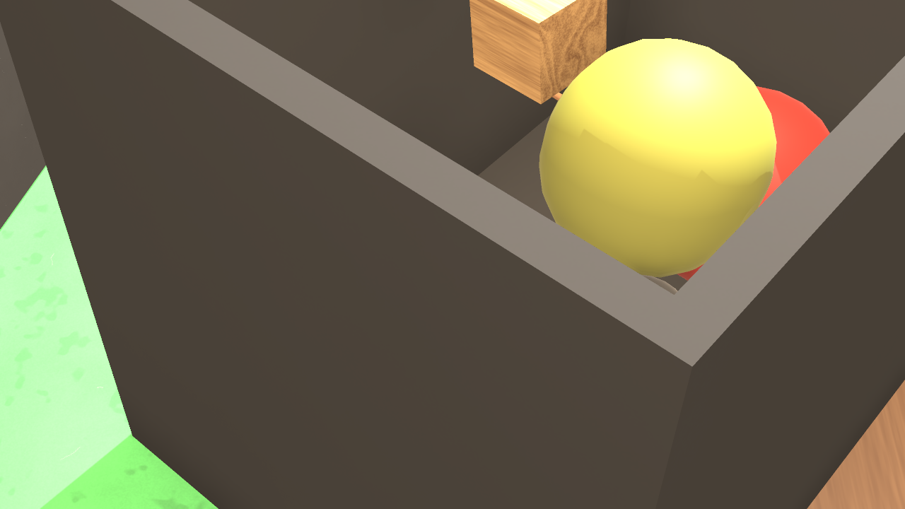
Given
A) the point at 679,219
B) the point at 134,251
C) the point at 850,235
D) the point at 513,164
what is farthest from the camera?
the point at 513,164

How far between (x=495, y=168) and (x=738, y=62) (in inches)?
4.59

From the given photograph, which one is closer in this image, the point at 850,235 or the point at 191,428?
the point at 850,235

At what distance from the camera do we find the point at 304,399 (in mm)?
327

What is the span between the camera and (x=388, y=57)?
442 mm

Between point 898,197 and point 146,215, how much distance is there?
0.18 metres

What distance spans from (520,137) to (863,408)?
0.658 feet

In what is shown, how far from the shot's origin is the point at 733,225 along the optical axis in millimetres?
386

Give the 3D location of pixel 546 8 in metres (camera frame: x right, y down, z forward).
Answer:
(0.029, -0.075, 0.385)

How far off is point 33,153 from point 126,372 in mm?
560

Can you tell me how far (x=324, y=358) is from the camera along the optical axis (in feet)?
1.00

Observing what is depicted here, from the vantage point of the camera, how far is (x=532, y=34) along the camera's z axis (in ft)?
1.26

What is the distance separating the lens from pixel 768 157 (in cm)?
38.6

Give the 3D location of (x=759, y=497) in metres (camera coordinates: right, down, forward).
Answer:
(0.082, 0.065, 0.339)

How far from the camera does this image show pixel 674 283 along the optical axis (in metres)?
0.50

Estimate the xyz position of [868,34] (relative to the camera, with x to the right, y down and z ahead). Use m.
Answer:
(0.164, -0.087, 0.499)

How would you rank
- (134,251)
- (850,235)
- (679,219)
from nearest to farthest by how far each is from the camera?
(850,235), (134,251), (679,219)

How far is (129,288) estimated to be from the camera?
0.37m

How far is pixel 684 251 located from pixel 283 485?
0.458 ft

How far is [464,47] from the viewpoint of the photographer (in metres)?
0.48

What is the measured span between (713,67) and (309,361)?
157 millimetres

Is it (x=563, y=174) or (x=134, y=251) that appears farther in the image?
(x=563, y=174)
